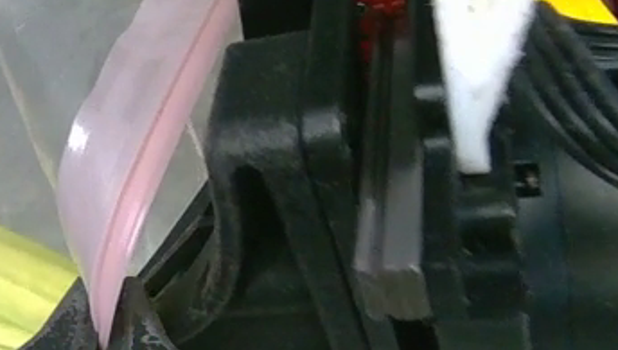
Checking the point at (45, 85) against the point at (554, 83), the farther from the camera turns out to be the point at (45, 85).
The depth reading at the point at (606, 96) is 0.106 metres.
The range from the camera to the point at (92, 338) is 0.103 metres.
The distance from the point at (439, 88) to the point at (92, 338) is 0.055 metres.
